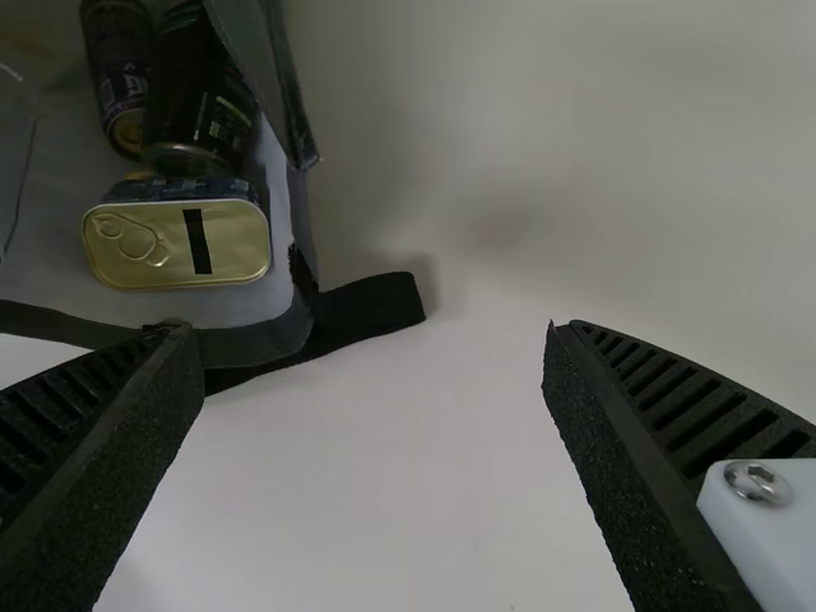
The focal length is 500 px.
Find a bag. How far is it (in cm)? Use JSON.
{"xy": [270, 324], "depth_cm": 30.5}
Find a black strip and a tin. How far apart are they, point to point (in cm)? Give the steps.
Black strip: pixel (199, 251), depth ≈ 29.6 cm
Tin: pixel (160, 232), depth ≈ 28.5 cm
Gap across the image ≈ 2.1 cm
Depth gap = 29.6 - 28.5 = 1.1 cm
Total distance = √(gap across the image² + depth gap²) = √(2.1² + 1.1²) = 2.4 cm
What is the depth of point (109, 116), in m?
0.37
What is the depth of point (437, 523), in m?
0.26
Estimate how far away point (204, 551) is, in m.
0.30
